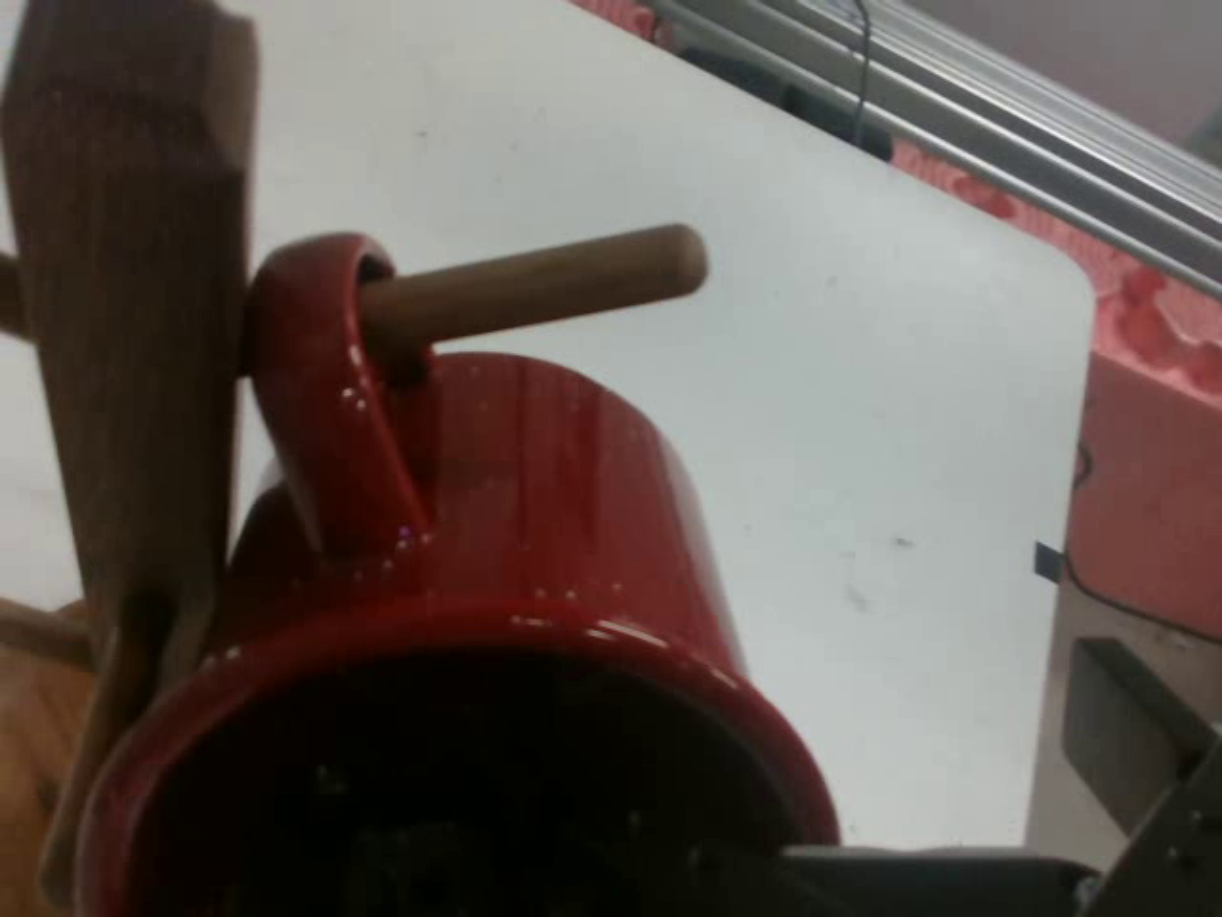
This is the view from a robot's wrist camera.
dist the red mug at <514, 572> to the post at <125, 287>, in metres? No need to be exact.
They're about 0.05 metres apart.
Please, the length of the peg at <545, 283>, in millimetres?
44 millimetres end to end.
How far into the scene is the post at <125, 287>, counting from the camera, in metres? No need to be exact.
0.13 metres.
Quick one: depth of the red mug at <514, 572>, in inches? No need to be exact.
It's 6 inches away.
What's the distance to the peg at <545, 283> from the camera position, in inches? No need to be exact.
Somewhere near 5 inches.
